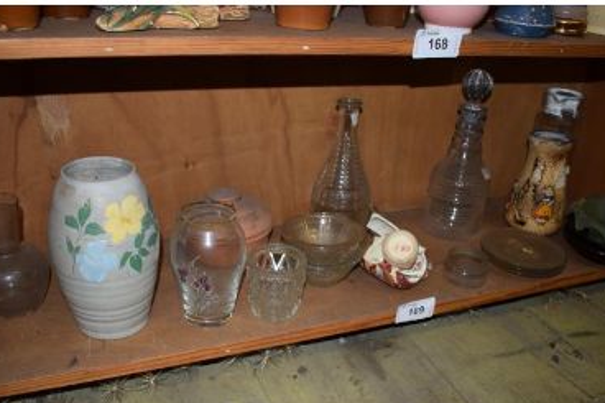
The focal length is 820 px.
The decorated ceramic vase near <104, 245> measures 0.133 m across.
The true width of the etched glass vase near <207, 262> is 0.102 m.
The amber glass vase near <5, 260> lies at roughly 1.091 m from the camera.
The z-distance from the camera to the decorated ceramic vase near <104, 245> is 0.983 m.
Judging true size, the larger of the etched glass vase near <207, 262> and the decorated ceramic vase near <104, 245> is the decorated ceramic vase.
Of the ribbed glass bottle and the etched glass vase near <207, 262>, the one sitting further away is the ribbed glass bottle.
